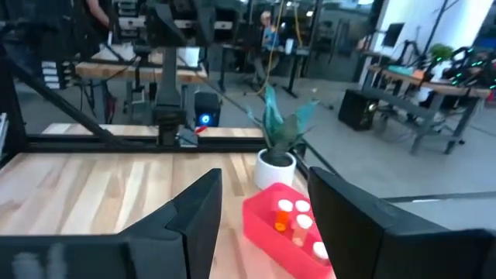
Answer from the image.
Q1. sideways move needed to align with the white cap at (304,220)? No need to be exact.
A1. 91 mm right

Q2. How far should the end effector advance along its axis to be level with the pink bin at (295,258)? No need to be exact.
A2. 214 mm

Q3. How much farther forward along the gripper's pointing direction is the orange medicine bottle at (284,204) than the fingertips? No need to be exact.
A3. 312 mm

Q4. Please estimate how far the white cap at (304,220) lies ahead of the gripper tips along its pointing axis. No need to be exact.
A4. 277 mm

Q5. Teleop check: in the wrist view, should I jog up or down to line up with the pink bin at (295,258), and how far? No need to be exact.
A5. 265 mm down

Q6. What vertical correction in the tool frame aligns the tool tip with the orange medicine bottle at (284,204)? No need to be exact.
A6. 232 mm down

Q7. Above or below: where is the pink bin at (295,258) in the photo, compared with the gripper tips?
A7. below

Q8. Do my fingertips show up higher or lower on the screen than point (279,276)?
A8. higher

